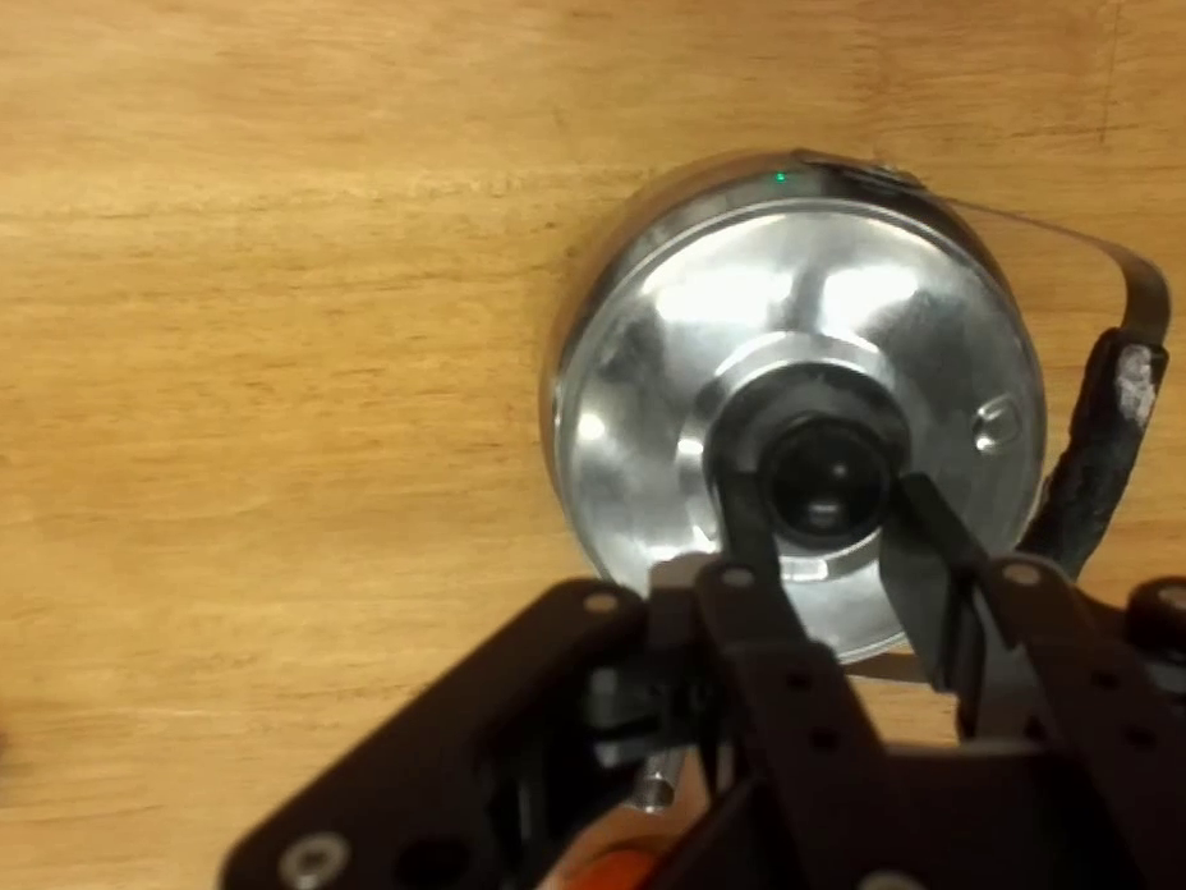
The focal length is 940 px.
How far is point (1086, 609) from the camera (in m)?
0.122
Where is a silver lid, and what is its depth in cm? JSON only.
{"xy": [793, 265], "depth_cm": 16.8}
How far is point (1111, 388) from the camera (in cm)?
20.8
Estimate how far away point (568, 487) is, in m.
0.186
